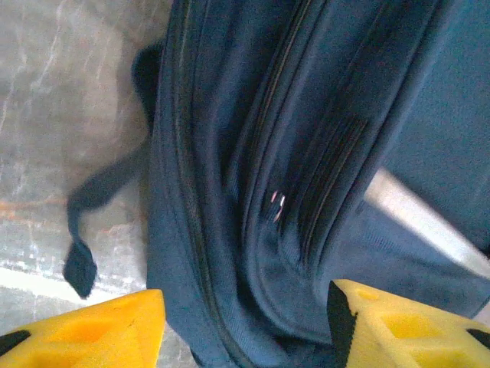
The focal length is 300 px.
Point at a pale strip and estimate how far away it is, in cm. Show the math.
Position in the image: (387, 193)
Edges: (423, 238), (440, 215)
Span in the image = sqrt((440 - 423)**2 + (238 - 215)**2) = 29 px
True span ~ 1.6 cm
Distance from the camera = focal length * true span / span in the image = 300 * 1.6 / 29 = 16.6 cm
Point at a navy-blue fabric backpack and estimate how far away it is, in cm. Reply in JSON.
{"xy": [279, 103], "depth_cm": 11.8}
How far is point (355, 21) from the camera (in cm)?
11.5
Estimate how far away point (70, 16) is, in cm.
12.8
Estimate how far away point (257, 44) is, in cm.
11.9
